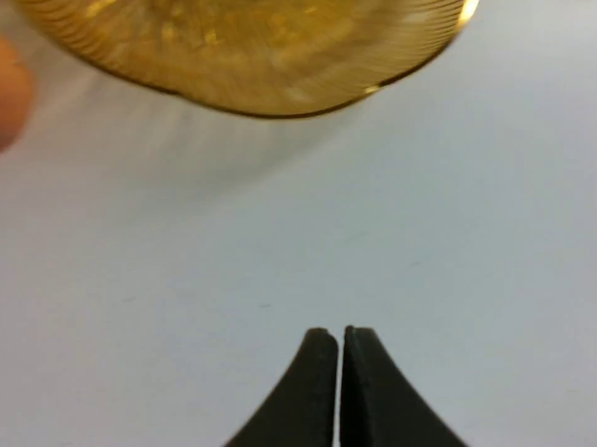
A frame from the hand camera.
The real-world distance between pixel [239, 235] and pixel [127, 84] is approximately 9 centimetres.
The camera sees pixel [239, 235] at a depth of 28 centimetres.
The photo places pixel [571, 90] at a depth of 29 centimetres.
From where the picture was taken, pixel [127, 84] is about 27 centimetres away.
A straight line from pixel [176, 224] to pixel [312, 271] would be 7 centimetres long.
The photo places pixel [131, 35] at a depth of 27 centimetres.
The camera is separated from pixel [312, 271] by 28 centimetres.
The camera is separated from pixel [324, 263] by 28 centimetres.
